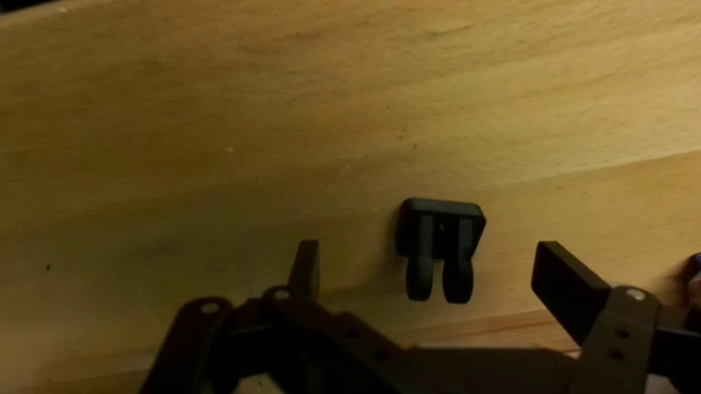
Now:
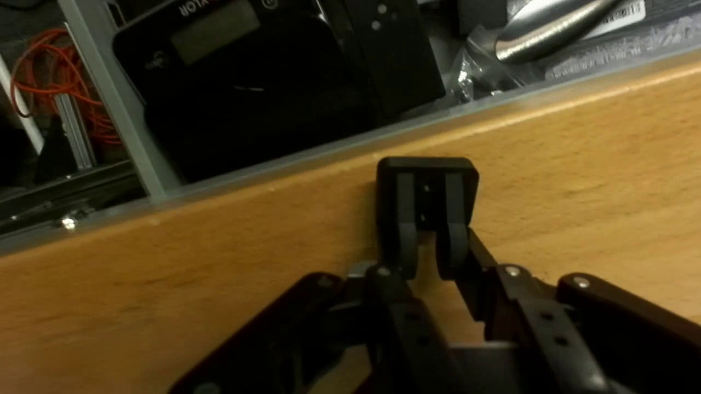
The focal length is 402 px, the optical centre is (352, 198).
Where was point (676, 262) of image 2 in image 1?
[536, 122]
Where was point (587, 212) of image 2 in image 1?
[450, 60]
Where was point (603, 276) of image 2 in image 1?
[463, 136]
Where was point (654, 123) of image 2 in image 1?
out of view
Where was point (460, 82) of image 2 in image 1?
out of view
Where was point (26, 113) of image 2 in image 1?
out of view
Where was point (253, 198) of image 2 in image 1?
[41, 22]
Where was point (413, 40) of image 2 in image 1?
out of view
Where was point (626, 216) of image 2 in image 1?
[491, 68]
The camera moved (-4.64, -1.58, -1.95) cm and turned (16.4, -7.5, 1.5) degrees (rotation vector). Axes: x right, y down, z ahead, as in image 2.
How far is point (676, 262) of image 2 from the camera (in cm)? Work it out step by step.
Same point in image 1: (536, 122)
Lens distortion: small
With the camera's turn undone = (536, 122) rotated by (-16.4, 7.5, -1.5) degrees = (600, 231)
Parallax in x = 600 - 676 = -76 px
Pixels from centre = 600 - 352 = 248 px
Depth = (focal length * move right - pixels from centre * move ahead) / parallax = (402 * (-4.64) - 248 * (-1.95)) / (-76) = (-1865.28 - (-483.6)) / (-76) = -1381.68 / (-76) = 18.2 cm
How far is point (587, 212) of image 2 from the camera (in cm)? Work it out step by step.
Same point in image 1: (450, 60)
Lens distortion: small
With the camera's turn undone = (450, 60) rotated by (-16.4, 7.5, -1.5) degrees = (499, 174)
Parallax in x = 499 - 587 = -88 px
Pixels from centre = 499 - 352 = 147 px
Depth = (focal length * move right - pixels from centre * move ahead) / parallax = (402 * (-4.64) - 147 * (-1.95)) / (-88) = (-1865.28 - (-286.65)) / (-88) = -1578.63 / (-88) = 17.9 cm
